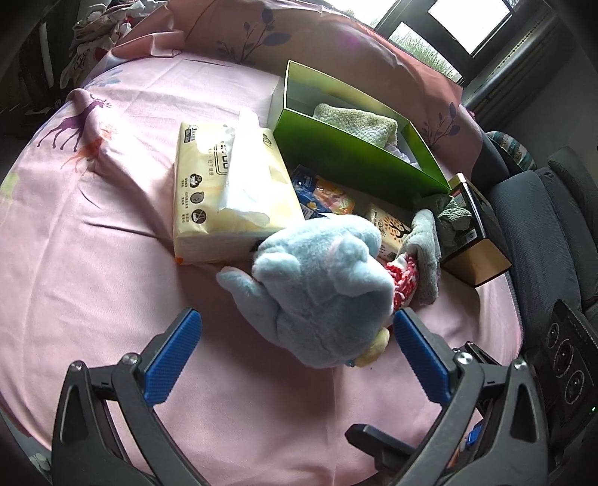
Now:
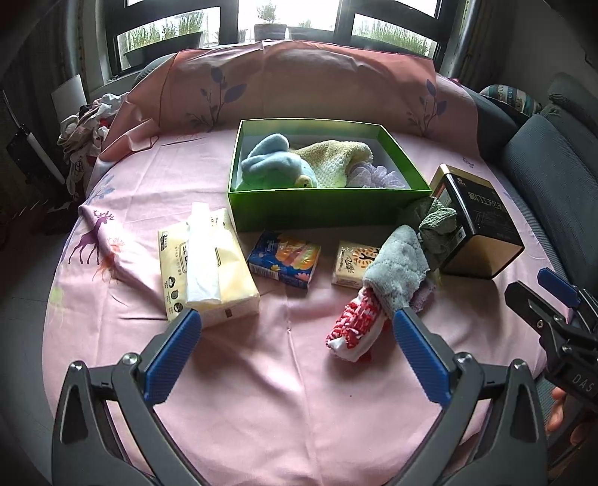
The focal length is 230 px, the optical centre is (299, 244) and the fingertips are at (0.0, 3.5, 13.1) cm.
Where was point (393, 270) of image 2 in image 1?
[432, 243]
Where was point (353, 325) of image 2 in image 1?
[402, 289]
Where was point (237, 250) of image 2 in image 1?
[283, 172]
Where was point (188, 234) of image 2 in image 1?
[227, 136]
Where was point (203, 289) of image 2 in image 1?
[250, 198]
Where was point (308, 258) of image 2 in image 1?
[346, 208]
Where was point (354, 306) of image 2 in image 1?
[398, 270]
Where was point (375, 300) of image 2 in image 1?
[417, 268]
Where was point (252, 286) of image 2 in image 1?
[300, 216]
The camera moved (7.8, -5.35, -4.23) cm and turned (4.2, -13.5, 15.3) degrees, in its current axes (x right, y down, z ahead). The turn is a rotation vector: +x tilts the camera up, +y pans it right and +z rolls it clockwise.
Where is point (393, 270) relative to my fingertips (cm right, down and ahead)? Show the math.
Same point in image 1: (432, 243)
Lens distortion: too large to triangulate
Depth ≈ 20.8 cm
Right of the camera ≈ 9.1 cm
Down from the camera ≈ 2.5 cm
From the fingertips = (right, down, depth) - fingertips = (9.1, 2.5, 20.8) - (0.0, 3.5, 13.1) = (9.1, -1.0, 7.7) cm
Between the fingers? no
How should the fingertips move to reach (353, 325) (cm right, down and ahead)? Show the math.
Same point in image 1: (402, 289)
Lens distortion: small
With the camera's turn undone = (402, 289) rotated by (-4.2, 13.5, -15.3) degrees = (491, 273)
Shift in x = 491 - 353 = 138 px
Pixels from centre = 491 - 299 = 192 px
Depth = (focal length · move right - pixels from centre · move ahead) / shift = (230 · 7.8 - 192 · (-4.23)) / 138 = (1794 - (-812.16)) / 138 = 2606.16 / 138 = 18.9 cm
Right of the camera ≈ 4.7 cm
Down from the camera ≈ 7.0 cm
From the fingertips = (right, down, depth) - fingertips = (4.7, 7.0, 18.9) - (0.0, 3.5, 13.1) = (4.7, 3.5, 5.8) cm
Between the fingers? no
